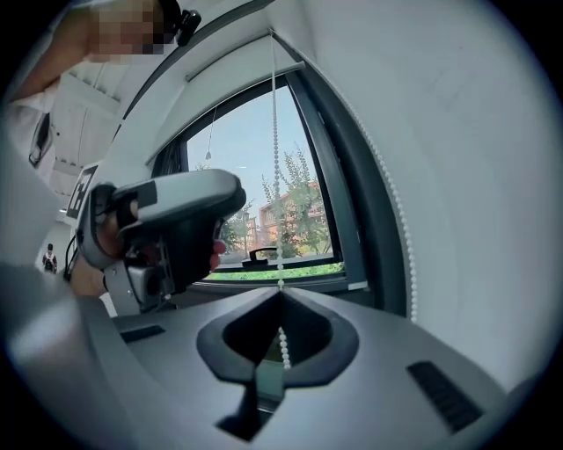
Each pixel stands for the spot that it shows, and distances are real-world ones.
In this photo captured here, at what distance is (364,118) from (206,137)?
736 millimetres

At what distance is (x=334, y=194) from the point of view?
0.726 feet

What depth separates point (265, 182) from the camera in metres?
0.495

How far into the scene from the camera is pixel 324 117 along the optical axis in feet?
0.814

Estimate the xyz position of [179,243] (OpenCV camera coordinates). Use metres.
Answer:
(-0.101, 0.022, 0.111)

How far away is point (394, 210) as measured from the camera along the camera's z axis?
152 mm

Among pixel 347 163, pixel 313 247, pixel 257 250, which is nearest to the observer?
pixel 347 163

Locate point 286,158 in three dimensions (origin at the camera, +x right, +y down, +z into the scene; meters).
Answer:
(0.018, -0.234, 0.462)

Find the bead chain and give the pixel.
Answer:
(276,158)

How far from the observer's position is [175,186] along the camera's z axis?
0.083 m

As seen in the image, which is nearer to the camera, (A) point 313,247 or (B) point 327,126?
(B) point 327,126

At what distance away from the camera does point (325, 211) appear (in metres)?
0.427

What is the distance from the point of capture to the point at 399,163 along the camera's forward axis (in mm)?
118

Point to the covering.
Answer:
(243, 68)

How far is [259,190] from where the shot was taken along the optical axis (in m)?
0.506

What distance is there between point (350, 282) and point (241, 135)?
65.1 cm

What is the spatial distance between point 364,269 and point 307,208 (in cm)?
29.6

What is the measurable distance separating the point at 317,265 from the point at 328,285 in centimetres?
26.3
